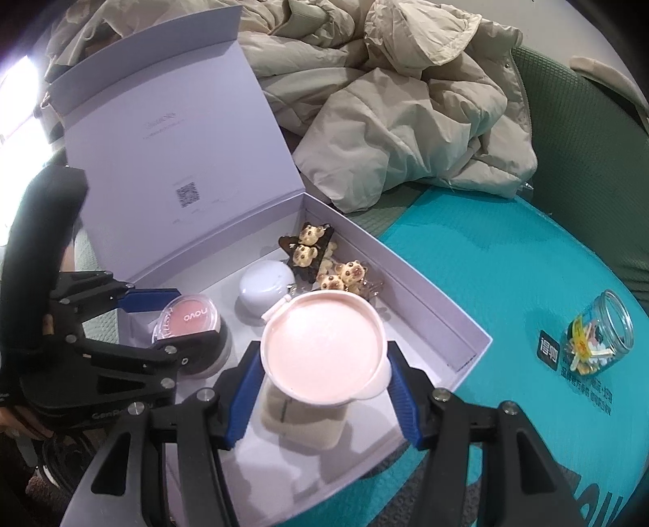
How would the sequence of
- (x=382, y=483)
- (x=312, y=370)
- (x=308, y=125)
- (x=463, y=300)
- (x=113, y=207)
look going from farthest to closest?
(x=308, y=125)
(x=463, y=300)
(x=113, y=207)
(x=382, y=483)
(x=312, y=370)

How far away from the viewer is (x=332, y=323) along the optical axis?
0.113m

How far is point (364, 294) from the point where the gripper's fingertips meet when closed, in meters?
0.074

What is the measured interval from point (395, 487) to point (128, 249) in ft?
0.955

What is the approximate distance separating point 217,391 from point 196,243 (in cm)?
16.9

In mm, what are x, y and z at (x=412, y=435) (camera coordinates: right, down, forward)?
(30, 51, 67)

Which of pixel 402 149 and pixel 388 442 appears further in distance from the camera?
pixel 402 149

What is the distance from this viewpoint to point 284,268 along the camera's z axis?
204mm

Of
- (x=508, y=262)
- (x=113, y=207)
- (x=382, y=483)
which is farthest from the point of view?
(x=508, y=262)

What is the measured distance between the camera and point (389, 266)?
0.191 meters

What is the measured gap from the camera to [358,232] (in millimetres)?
206

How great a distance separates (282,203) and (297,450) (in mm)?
217

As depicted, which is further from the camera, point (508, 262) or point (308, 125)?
point (308, 125)

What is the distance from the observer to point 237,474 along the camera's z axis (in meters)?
0.131

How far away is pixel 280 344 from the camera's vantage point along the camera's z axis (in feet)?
0.355

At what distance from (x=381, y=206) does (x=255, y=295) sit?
0.215 m

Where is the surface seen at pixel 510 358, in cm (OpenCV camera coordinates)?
(17.8, 7.4, 17.9)

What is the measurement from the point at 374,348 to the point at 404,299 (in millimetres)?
97

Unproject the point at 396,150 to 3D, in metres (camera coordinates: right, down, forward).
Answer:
(0.088, -0.153, 0.259)

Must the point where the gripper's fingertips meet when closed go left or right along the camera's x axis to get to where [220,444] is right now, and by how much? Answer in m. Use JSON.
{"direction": "left", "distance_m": 0.033}

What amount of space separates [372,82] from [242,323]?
319 mm

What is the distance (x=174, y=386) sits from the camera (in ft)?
0.316

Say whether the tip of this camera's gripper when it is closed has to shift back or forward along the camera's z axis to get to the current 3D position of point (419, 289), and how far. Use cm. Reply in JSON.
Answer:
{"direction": "forward", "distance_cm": 4.4}

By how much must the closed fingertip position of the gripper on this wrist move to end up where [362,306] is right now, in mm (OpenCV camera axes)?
(17, -24, -16)

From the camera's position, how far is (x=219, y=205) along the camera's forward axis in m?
0.209

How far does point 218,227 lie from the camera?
21.4cm
